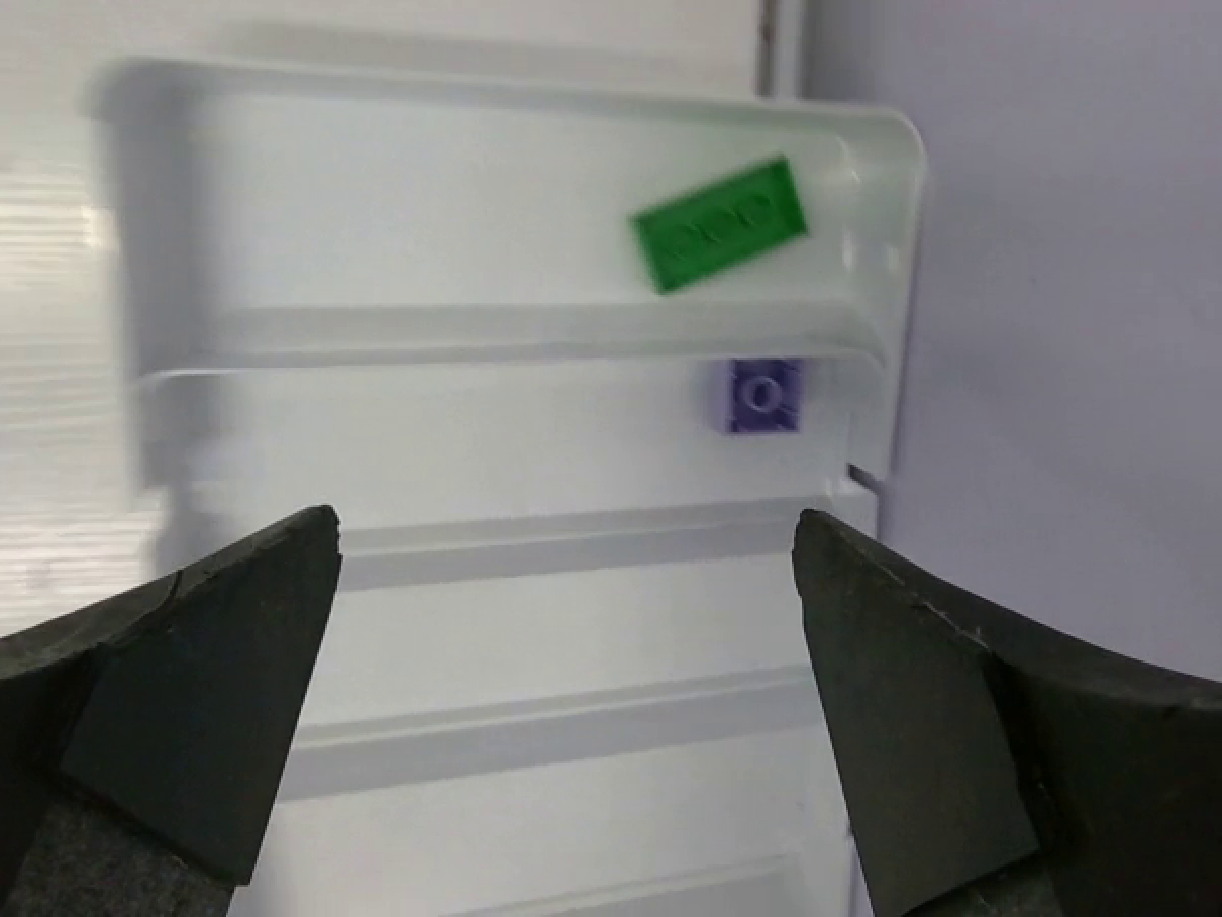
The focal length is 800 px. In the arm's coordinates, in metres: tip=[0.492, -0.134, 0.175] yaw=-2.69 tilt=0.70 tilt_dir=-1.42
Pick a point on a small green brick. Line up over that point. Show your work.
Small green brick: pixel (730, 221)
Where the gripper would land: (480, 391)
Gap right in the image ≈ 0.095 m
Gap up in the image ≈ 0.063 m
Image right, in the arm's axes = (cos(yaw), sin(yaw)) = (cos(-2.69), sin(-2.69)) = (-0.900, -0.436)
Image up, in the arm's axes = (-sin(yaw), cos(yaw)) = (0.436, -0.900)
Move = gap right · image right + gap up · image up = 0.095 · (-0.900, -0.436) + 0.063 · (0.436, -0.900) = (-0.058, -0.098) m
Target = tip + move = (0.492, -0.134) + (-0.058, -0.098) = (0.434, -0.232) m
Length of the move = √((-0.058)² + (-0.098)²) = 0.114 m
Lined up already (within 0.02 m)? 0.114 ≥ 0.02, so no
